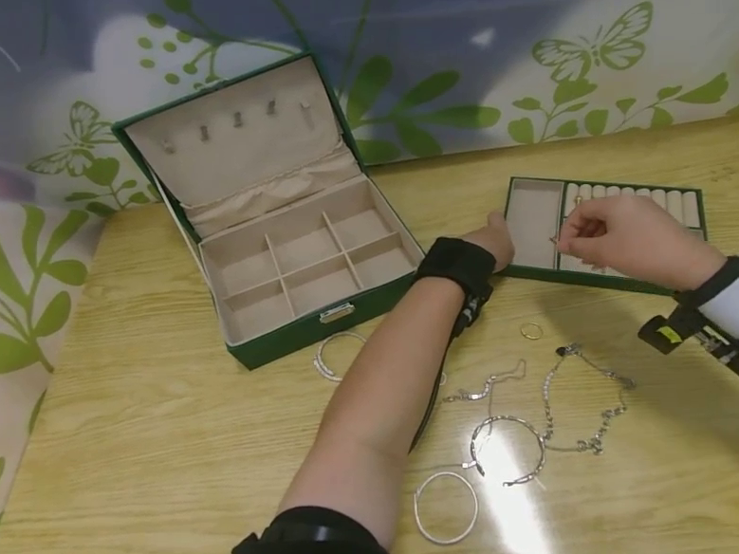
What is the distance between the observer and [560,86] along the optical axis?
54.4cm

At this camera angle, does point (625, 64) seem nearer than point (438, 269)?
No

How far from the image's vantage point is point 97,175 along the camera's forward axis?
0.638 metres

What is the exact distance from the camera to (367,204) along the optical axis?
0.624m

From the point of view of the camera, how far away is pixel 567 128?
1.995 feet

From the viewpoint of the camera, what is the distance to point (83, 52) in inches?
19.07

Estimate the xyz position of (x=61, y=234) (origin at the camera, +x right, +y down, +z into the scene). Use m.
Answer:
(-0.386, -0.060, 0.613)

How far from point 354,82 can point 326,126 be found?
0.065 meters

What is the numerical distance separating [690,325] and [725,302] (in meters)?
0.041

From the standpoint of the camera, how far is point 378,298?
50.2 centimetres

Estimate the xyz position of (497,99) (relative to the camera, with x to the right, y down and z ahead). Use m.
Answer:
(0.158, -0.243, 0.573)

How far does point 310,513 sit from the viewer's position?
27.5 centimetres

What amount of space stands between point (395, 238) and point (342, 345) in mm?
157

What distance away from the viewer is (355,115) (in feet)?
1.925

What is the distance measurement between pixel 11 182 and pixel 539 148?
2.203ft

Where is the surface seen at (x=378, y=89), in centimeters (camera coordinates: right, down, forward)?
(1.1, -24.7, 55.9)

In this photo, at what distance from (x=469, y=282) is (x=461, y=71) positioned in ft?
0.962

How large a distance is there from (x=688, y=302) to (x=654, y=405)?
16.1 centimetres

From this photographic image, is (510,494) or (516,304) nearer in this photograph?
(510,494)

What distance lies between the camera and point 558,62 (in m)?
0.502
